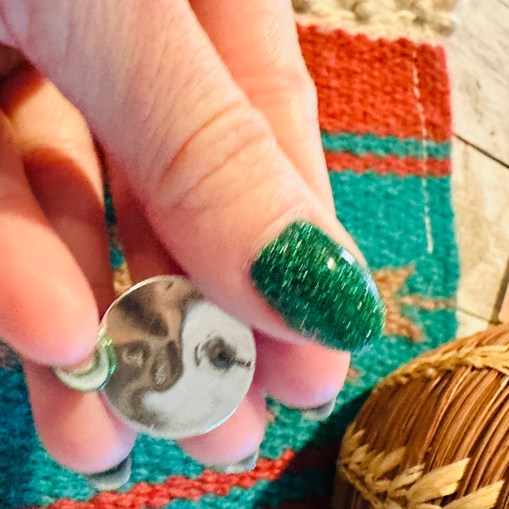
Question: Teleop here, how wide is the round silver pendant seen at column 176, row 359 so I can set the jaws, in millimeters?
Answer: 22 mm

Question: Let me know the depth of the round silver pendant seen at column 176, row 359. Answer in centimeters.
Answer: 12.4 cm

